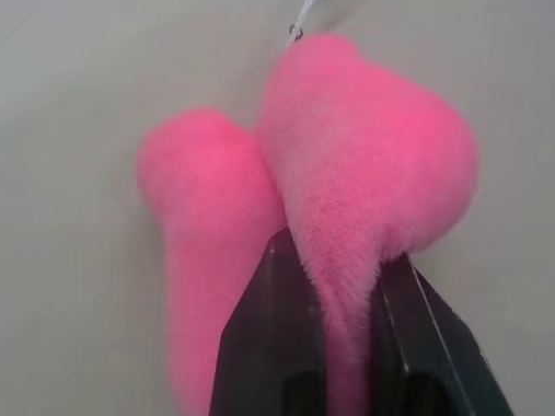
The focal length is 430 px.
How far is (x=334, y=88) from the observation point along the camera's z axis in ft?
0.309

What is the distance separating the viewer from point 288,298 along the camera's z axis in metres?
0.063

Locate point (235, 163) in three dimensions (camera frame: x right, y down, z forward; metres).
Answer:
(-0.010, -0.011, 0.107)

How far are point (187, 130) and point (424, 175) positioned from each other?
0.070 m

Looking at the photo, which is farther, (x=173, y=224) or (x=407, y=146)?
(x=173, y=224)

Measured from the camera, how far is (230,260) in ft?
0.315

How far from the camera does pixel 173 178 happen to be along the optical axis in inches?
4.26

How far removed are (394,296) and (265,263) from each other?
0.80 inches

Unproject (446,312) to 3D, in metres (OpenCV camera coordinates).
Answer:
(0.024, 0.015, 0.062)

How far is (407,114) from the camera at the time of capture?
83mm

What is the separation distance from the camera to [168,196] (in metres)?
0.108

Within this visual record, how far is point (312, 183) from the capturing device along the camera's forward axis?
7.3 centimetres

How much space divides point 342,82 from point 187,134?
0.045 m

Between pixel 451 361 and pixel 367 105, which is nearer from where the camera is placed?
pixel 451 361

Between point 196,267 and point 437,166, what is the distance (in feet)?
0.186

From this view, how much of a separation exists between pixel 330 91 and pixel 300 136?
14mm

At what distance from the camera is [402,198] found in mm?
69

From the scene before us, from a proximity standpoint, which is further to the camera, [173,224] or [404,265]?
[173,224]

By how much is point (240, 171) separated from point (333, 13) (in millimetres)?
88

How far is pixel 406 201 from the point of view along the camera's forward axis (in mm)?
70

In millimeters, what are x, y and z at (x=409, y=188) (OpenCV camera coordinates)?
(22, -3, 71)
